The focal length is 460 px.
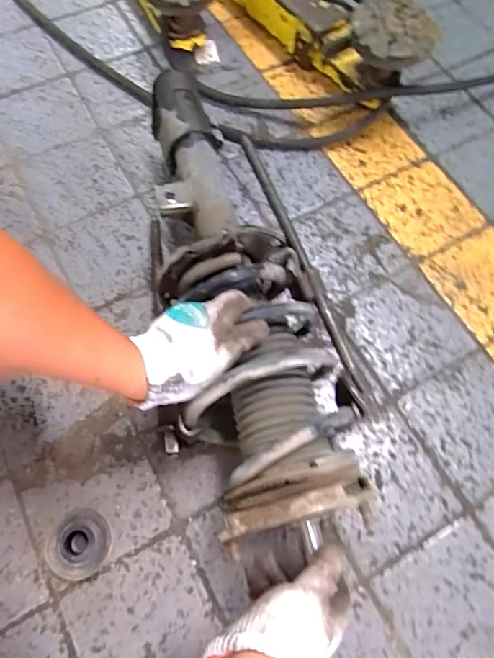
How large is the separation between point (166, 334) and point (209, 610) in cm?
31.5

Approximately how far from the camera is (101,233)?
70.7cm

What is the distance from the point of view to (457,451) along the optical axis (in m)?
0.587

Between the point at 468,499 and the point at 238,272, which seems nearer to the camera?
the point at 238,272

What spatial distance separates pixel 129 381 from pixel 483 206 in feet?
2.064

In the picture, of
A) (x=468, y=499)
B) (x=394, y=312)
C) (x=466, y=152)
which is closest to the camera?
(x=468, y=499)

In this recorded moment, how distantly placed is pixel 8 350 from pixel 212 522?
1.103ft

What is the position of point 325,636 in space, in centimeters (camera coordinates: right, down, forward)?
(6.4, 24.9, 37.4)

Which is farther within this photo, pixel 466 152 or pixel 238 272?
pixel 466 152

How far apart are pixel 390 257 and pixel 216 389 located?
393 millimetres

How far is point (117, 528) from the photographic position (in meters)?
0.538

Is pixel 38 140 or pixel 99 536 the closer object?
pixel 99 536

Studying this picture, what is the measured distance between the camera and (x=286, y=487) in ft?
1.349

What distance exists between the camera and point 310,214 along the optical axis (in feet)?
2.376

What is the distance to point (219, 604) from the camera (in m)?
0.511

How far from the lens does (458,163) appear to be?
2.483 ft

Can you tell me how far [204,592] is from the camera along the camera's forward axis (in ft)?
1.692

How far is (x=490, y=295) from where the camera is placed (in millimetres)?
679

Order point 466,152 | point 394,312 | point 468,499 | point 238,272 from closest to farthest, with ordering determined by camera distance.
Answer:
point 238,272 → point 468,499 → point 394,312 → point 466,152

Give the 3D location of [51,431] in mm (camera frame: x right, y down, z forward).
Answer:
(-246, 129, 582)

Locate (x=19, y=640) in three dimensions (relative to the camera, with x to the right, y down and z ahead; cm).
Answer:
(-24.2, 33.2, 49.3)

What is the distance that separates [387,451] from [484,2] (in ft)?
3.145

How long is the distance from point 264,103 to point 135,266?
370 mm
